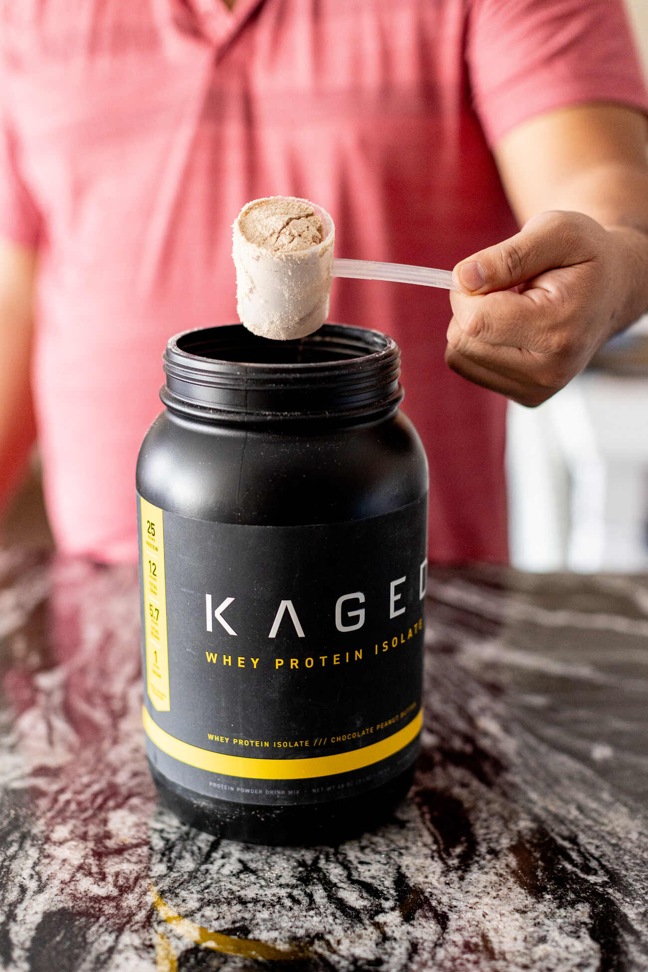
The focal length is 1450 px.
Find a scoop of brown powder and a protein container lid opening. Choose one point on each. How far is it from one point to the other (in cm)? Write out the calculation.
Scoop of brown powder: pixel (282, 225), depth ~ 75.5 cm
Protein container lid opening: pixel (281, 374), depth ~ 72.9 cm
Gap in the image plane ~ 8.0 cm
Depth gap = 75.5 - 72.9 = 2.6 cm
Straight-line distance = sqrt(gap in the image plane**2 + depth gap**2) = sqrt(8.0**2 + 2.6**2) = 8.4 cm
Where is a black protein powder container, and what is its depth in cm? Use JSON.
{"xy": [281, 584], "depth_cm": 74.4}
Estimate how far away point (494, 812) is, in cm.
83.8
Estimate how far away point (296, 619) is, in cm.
74.9
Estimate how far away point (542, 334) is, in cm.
82.5
